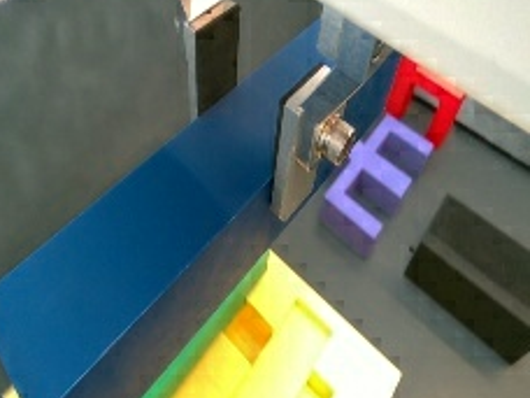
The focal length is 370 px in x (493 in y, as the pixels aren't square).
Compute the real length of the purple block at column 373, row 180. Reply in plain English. The longest measurement of the purple block at column 373, row 180 is around 6.1 inches.
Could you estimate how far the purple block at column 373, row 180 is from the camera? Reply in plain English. The purple block at column 373, row 180 has a depth from the camera of 17.4 inches.
